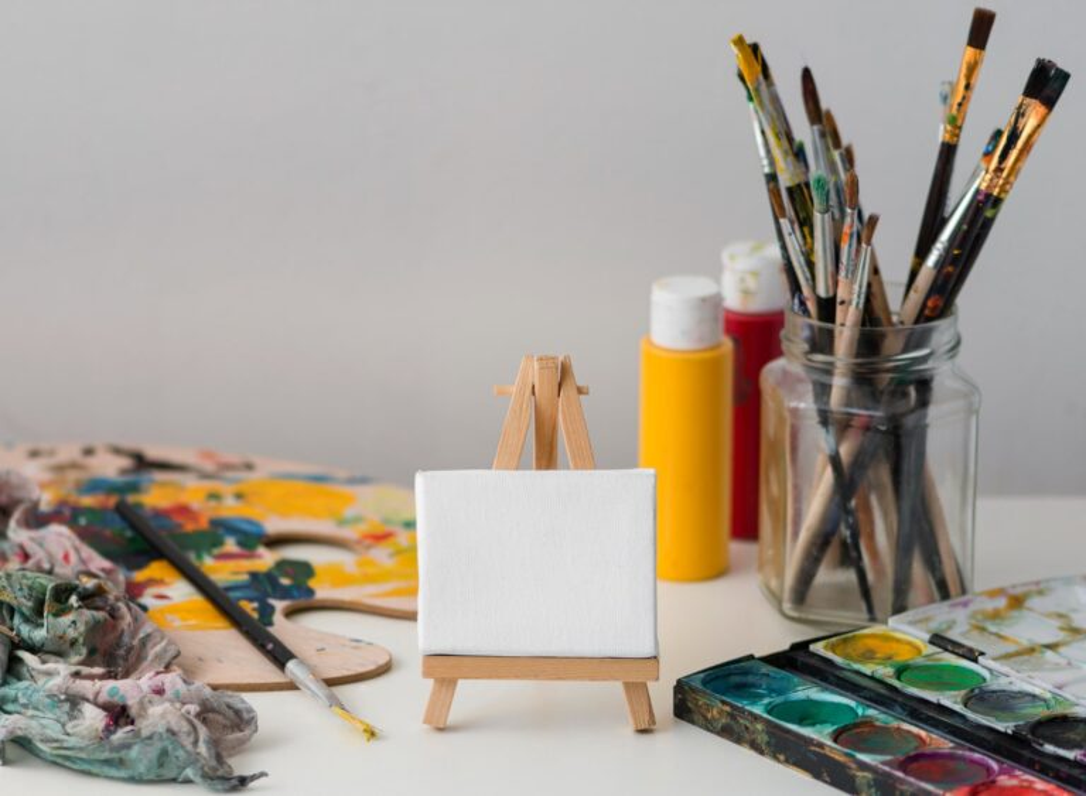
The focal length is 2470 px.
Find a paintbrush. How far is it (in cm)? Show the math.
Pixel: (820, 410)
Endpoints: (774, 185), (871, 618)
Span in the image = √((871 − 774)² + (618 − 185)²) = 444 px
Physical span ≈ 18.1 cm
Depth = focal length × physical span / span in the image = 2470 × 18.1 / 444 = 100.7 cm
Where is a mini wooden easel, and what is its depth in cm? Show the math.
Pixel: (579, 448)
Endpoints: (539, 677), (545, 358)
Span in the image = √((545 − 539)² + (677 − 358)²) = 319 px
Physical span ≈ 12.0 cm
Depth = focal length × physical span / span in the image = 2470 × 12.0 / 319 = 92.9 cm
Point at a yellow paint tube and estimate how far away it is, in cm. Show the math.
Pixel: (687, 427)
Endpoints: (682, 277), (693, 580)
Span in the image = √((693 − 682)² + (580 − 277)²) = 303 px
Physical span ≈ 13.1 cm
Depth = focal length × physical span / span in the image = 2470 × 13.1 / 303 = 106.8 cm
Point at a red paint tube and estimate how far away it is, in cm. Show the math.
Pixel: (751, 354)
Endpoints: (743, 537), (754, 243)
Span in the image = √((754 − 743)² + (537 − 243)²) = 294 px
Physical span ≈ 13.3 cm
Depth = focal length × physical span / span in the image = 2470 × 13.3 / 294 = 111.7 cm
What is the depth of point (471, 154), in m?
1.33
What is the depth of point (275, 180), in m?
1.35
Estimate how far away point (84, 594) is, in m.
0.98
